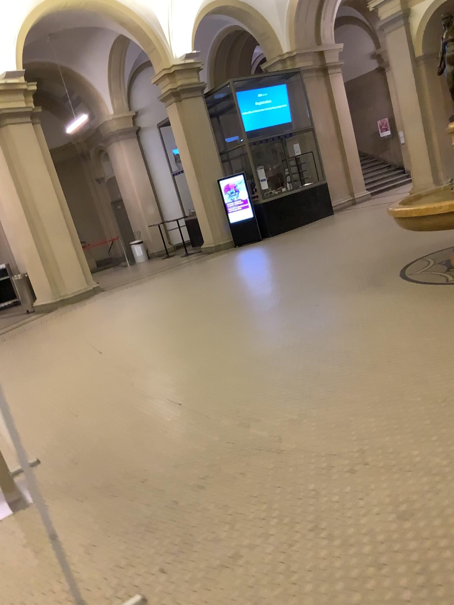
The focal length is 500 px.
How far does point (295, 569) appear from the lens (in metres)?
1.90

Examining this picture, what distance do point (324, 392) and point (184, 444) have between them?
98 cm

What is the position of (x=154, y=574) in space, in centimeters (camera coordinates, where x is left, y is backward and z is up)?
(30, -208, -115)

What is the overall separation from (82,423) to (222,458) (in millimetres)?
1523

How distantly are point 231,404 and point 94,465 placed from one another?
992 millimetres

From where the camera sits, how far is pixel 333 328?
4.54 m

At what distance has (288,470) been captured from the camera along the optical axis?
2553 millimetres

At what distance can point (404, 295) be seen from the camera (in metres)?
4.90

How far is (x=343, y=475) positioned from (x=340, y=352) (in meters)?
1.65

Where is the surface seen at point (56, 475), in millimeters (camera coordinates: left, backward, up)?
(1074, -3193, -1139)

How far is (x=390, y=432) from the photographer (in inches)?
104

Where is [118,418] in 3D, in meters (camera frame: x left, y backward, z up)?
(0.82, -3.82, -0.93)

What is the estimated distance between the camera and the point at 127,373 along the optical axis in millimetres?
4801

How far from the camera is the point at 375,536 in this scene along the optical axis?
195cm

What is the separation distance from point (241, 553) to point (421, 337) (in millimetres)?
2348

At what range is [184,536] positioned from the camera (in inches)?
89.3

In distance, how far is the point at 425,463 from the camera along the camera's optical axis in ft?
7.60
